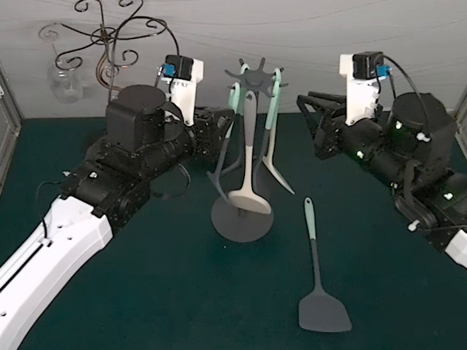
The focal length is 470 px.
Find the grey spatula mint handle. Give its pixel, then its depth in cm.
(320, 312), 88.6 cm
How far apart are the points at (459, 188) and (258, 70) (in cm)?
35.3
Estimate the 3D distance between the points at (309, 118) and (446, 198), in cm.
22.0
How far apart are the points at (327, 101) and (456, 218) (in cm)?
22.3
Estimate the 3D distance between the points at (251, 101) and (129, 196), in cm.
27.3
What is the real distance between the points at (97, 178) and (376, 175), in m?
0.342
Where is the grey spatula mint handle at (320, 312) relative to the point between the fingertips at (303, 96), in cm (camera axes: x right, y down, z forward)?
6.5, 38.3, 19.3
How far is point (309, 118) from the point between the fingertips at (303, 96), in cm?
4.2
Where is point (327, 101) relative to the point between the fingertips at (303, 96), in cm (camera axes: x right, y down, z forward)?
2.2, 1.5, -5.7
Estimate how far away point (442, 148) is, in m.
0.514
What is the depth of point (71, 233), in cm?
49.1
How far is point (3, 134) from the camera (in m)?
1.225
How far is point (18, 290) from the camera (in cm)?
44.8
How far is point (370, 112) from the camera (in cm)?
60.7
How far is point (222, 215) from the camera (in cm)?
103.6
